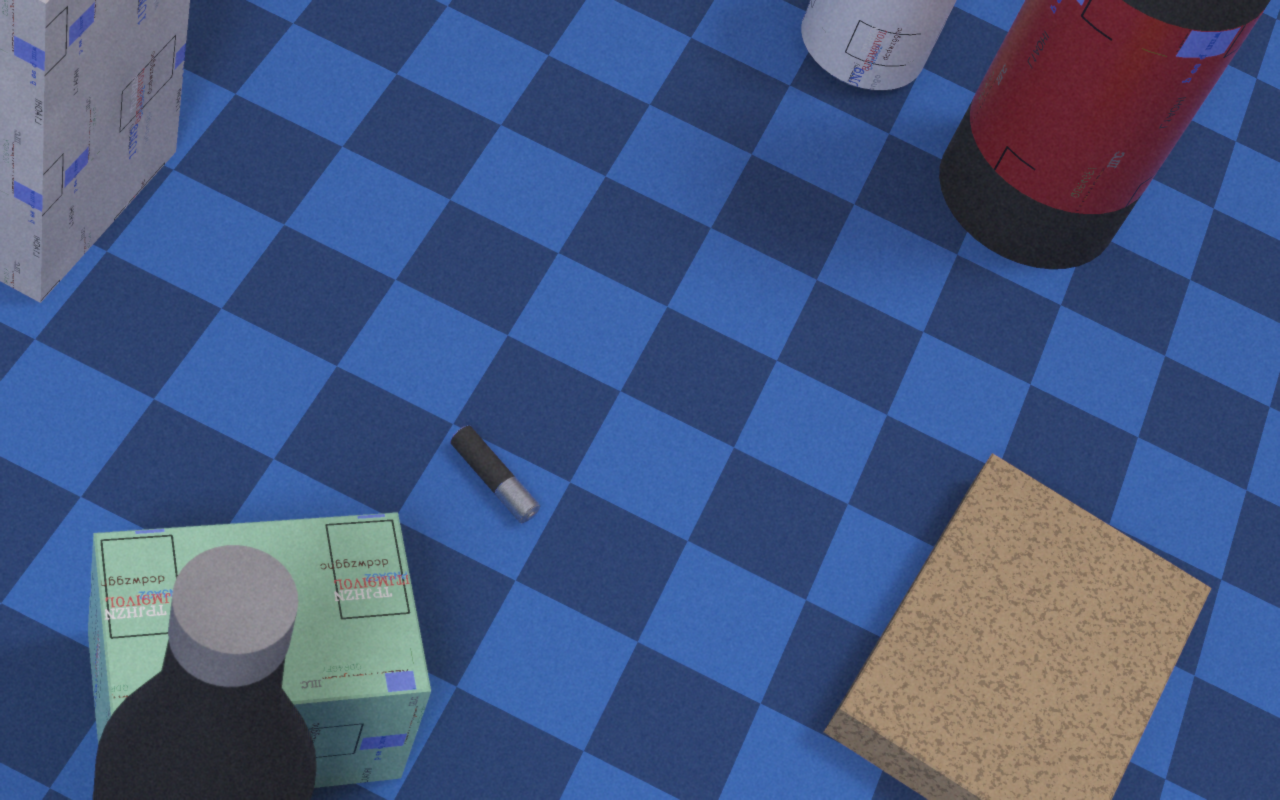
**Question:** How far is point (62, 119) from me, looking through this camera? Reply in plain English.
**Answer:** Estimated at 74.9 centimeters.

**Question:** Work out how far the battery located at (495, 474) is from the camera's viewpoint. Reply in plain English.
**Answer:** 81.1 centimeters, roughly.

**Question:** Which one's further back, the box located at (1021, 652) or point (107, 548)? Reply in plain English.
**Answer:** The box located at (1021, 652) is farther.

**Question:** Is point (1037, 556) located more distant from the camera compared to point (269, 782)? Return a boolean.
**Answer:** True

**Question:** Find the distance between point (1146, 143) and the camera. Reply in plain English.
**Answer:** Its depth is about 89.3 centimeters.

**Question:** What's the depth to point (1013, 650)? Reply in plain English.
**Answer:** Looks like 80.8 centimeters.

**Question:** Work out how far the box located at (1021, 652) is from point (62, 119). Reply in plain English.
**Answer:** They're about 40.9 centimeters apart.

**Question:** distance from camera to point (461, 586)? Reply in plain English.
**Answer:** Its depth is about 79.1 centimeters.

